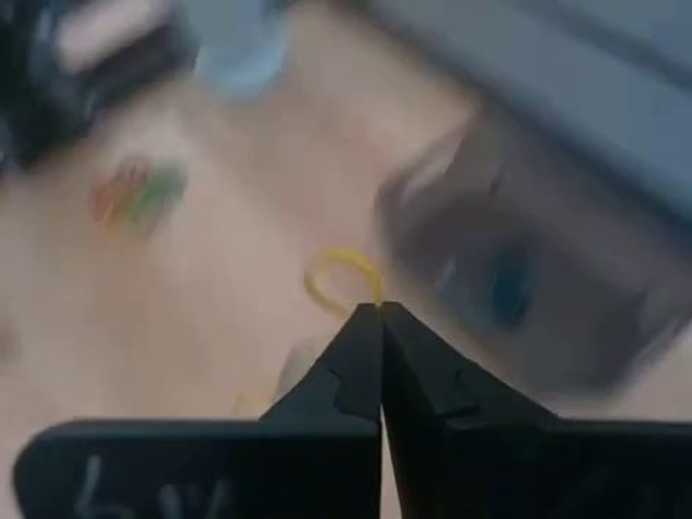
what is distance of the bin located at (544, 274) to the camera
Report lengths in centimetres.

approx. 38.2 cm

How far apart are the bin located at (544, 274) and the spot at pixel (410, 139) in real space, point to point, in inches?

approx. 7.1 in

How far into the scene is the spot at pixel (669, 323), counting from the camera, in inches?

approx. 12.1 in

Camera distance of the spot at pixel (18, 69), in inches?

approx. 17.1 in

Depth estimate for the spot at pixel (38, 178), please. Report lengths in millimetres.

approx. 478 mm

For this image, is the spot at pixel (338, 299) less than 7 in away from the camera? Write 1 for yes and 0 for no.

0

